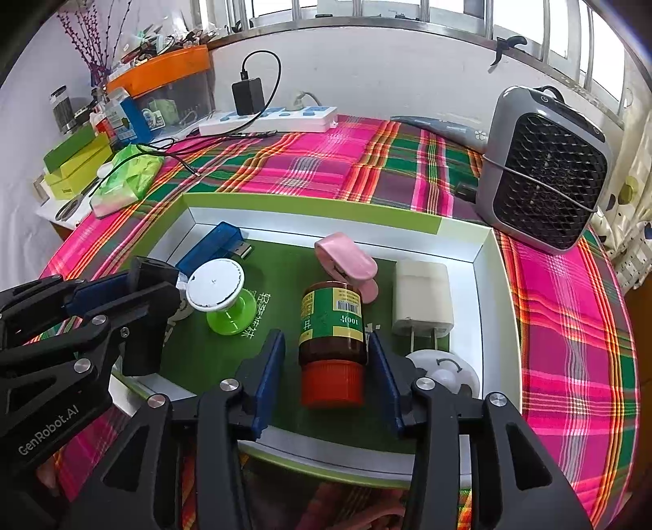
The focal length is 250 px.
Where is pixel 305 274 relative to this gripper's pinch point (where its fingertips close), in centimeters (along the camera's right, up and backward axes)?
(-1.4, 3.6, -3.2)

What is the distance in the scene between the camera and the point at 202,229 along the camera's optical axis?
0.20 metres

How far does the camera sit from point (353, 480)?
0.208 ft

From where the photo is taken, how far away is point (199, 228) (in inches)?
7.86

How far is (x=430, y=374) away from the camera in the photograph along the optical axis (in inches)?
3.83

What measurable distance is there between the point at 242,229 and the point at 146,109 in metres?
0.57

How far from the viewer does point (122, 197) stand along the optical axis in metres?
0.23

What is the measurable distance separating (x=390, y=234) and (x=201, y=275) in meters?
0.12

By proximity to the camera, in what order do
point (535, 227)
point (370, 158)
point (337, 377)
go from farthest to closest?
1. point (370, 158)
2. point (535, 227)
3. point (337, 377)

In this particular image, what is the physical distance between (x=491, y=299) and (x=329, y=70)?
556 millimetres

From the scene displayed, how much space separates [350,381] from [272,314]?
0.07 m

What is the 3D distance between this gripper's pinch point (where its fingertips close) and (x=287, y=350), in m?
0.02

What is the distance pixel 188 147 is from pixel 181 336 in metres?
0.37

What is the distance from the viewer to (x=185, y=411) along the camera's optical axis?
0.06 meters

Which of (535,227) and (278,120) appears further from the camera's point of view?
(278,120)

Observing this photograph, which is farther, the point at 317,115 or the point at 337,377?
the point at 317,115

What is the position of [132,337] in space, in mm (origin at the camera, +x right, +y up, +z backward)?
(-96, -32, -96)

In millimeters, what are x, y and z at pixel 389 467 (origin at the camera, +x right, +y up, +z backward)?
(30, -90, -89)

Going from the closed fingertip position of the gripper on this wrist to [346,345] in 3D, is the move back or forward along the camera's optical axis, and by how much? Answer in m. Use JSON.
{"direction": "back", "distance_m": 0.029}

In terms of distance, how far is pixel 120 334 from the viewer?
0.08m

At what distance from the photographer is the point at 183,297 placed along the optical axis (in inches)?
4.80

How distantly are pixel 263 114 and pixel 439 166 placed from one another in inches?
11.31

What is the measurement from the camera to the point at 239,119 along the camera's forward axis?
1.155 feet

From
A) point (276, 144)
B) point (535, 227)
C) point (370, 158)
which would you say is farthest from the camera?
point (276, 144)

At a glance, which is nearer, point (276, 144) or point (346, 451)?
point (346, 451)

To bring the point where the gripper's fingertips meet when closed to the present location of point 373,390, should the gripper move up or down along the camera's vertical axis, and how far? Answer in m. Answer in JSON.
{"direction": "down", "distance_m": 0.022}

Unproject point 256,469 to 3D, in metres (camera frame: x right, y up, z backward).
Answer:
(-0.033, -0.095, -0.091)
